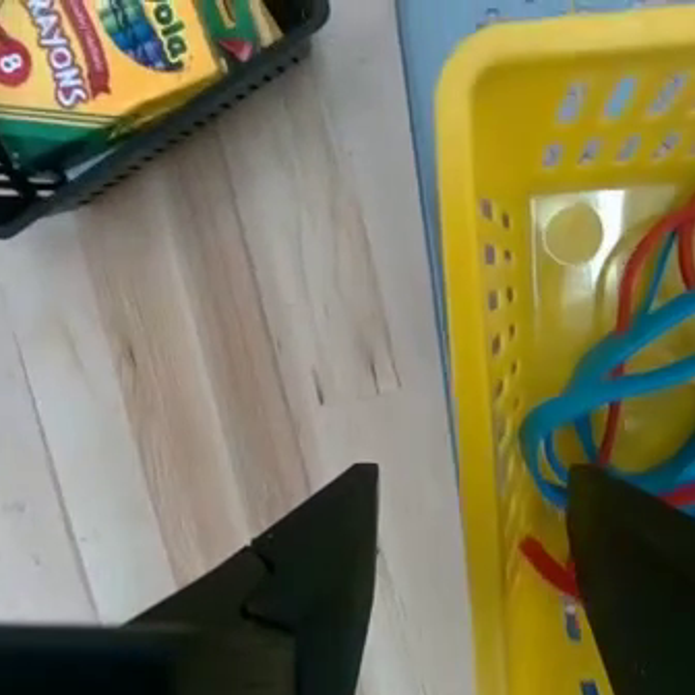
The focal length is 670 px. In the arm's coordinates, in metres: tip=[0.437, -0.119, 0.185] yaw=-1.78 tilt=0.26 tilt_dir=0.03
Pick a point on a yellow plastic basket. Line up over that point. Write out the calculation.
Yellow plastic basket: pixel (476, 311)
Where the gripper would land: (478, 490)
Offset right in the picture ~ -0.001 m
Offset up in the picture ~ 0.028 m
Picture right, in the arm's axes = (cos(yaw), sin(yaw)) = (cos(-1.78), sin(-1.78)) = (-0.208, -0.978)
Picture up, in the arm's axes = (-sin(yaw), cos(yaw)) = (0.978, -0.208)
Move = offset right * picture right + offset up * picture up = -0.001 * (-0.208, -0.978) + 0.028 * (0.978, -0.208) = (0.028, -0.005) m
New position = tip + move = (0.437, -0.119) + (0.028, -0.005) = (0.465, -0.124) m
Length of the move = sqrt(0.028**2 + (-0.005)**2) = 0.028 m
Lined up before the move (within 0.02 m)? 0.028 >= 0.02, so no
